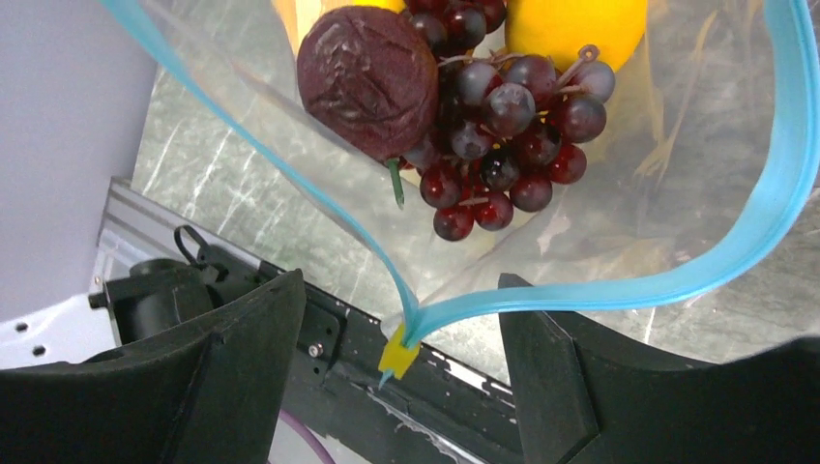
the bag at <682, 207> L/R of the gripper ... Right
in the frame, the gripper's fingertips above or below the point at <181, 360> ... Above
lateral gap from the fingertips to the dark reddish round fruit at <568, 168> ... 7 centimetres to the right
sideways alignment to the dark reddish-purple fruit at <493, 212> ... 4 centimetres to the right
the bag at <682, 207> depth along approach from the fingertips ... 11 centimetres
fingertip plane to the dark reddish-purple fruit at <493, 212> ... 5 centimetres
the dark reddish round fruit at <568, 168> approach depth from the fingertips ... 6 centimetres
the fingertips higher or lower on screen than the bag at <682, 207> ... Lower
